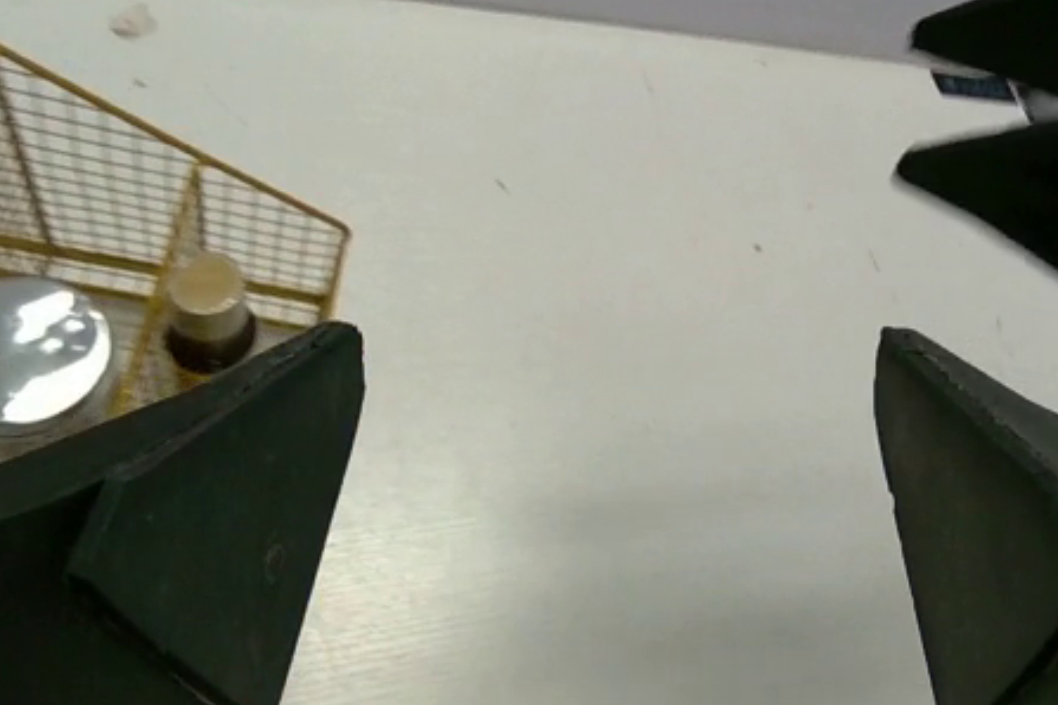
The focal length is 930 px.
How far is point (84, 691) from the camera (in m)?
0.079
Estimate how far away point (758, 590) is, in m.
0.587
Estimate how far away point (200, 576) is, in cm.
9.8
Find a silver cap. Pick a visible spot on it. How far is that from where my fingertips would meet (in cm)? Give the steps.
Where the fingertips would meet: at (613, 343), depth ≈ 14.9 cm
Silver cap: at (15, 348), depth ≈ 32.4 cm
Ahead = object depth - fingertip depth = 32.4 - 14.9 = 17.5 cm
Right of the fingertips ≈ -21.7 cm
Down from the fingertips ≈ 2.2 cm
Total distance = sqrt(ahead^2 + right^2 + down^2) = sqrt(17.5^2 + (-21.7)^2 + 2.2^2) = 28.0 cm
